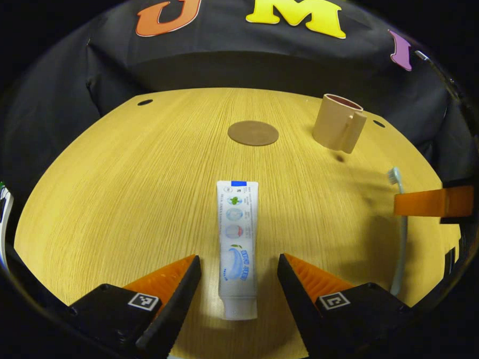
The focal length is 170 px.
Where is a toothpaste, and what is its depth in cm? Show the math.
Position in the image: (237, 246)
Edge pixels: (219, 250), (255, 250)
Size in pixels = 255 - 219 = 36 px
True size ≈ 2.9 cm
Distance from the camera = focal length * true size / size in pixels = 170 * 2.9 / 36 = 13.7 cm
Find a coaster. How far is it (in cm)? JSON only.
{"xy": [252, 133], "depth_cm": 27.9}
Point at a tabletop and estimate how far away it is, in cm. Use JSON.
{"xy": [126, 181], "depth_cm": 19.9}
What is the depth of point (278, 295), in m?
0.12
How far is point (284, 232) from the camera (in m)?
0.17
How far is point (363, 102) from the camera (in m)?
0.45
